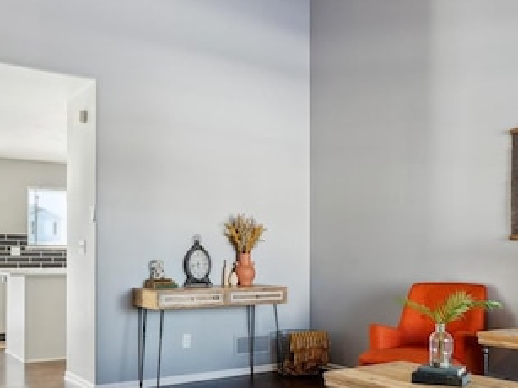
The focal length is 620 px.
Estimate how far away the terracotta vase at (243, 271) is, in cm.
544.1
